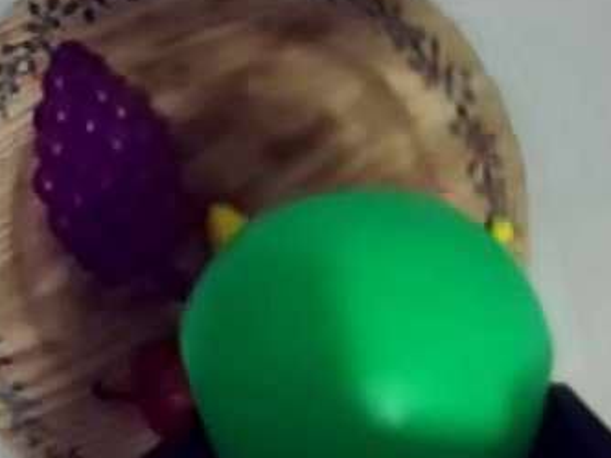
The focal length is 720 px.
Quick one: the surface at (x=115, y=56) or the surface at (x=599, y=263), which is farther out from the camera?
It's the surface at (x=599, y=263).

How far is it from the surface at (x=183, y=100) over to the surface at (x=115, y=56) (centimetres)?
I'd say 4.0 centimeters.

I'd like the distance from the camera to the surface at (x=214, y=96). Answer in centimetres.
The depth is 34.1 centimeters.

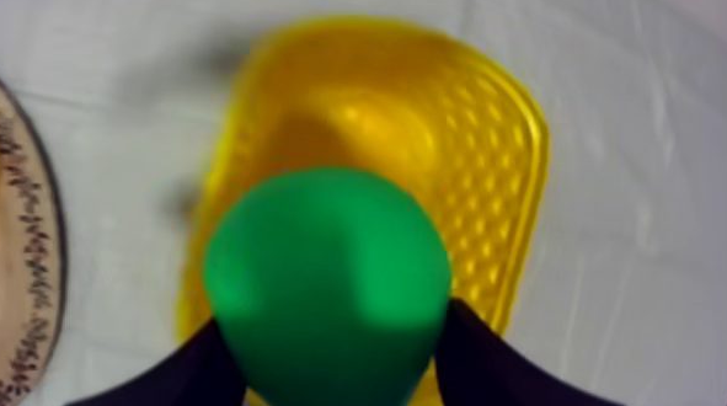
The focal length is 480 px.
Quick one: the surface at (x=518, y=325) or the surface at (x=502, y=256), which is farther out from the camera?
It's the surface at (x=518, y=325).

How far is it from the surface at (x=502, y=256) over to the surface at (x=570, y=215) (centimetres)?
I'd say 14.0 centimeters.

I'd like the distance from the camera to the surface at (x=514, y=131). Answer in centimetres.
The depth is 27.3 centimeters.

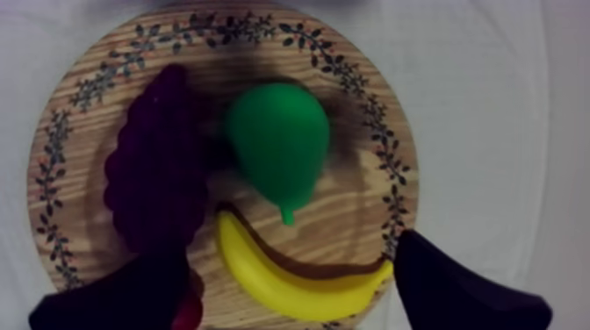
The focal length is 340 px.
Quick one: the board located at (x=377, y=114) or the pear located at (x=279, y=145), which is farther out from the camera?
It's the board.

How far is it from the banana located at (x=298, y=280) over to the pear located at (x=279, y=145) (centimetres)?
I'd say 10.7 centimeters.

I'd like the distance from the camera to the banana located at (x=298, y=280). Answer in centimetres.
The depth is 24.0 centimeters.

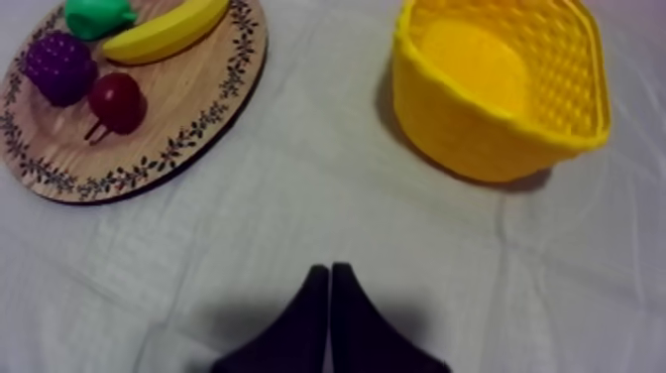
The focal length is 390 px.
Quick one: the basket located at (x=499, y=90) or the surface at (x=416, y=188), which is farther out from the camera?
It's the basket located at (x=499, y=90).

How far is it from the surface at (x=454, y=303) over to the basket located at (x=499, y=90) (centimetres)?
I'd say 21.9 centimeters.

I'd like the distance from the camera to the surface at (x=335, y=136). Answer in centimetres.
The depth is 32.1 centimeters.

